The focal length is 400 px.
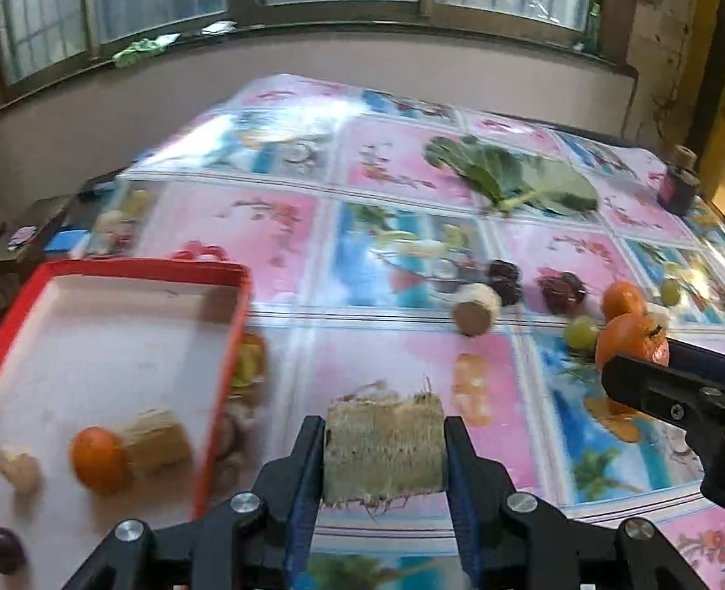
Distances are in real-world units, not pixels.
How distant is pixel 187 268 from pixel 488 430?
0.23 meters

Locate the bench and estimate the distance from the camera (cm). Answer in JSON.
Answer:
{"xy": [401, 378], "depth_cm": 23.8}

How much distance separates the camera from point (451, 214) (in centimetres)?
36.8

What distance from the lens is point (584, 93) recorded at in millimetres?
1126

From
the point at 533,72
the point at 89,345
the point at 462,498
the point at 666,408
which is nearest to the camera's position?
the point at 462,498

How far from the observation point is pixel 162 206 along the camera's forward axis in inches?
12.97

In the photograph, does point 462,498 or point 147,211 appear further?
point 147,211

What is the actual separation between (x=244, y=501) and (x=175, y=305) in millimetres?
231

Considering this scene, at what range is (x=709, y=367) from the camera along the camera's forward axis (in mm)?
119

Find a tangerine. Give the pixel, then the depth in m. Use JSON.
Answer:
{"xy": [96, 460], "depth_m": 0.158}

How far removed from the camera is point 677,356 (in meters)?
0.13

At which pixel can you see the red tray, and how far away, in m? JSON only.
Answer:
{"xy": [223, 391], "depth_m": 0.197}

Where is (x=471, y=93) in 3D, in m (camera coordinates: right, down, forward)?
(0.352, -0.675, 1.178)

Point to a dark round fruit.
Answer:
[5, 551]

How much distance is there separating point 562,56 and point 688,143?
1.944 feet

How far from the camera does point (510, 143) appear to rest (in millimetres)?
462

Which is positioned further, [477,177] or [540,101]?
[540,101]

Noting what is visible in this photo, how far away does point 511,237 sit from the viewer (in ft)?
1.14

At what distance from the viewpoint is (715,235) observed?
38.6 cm

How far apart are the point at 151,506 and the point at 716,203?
1.63m

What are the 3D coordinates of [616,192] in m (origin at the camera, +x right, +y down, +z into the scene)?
(0.332, -0.142, 0.442)
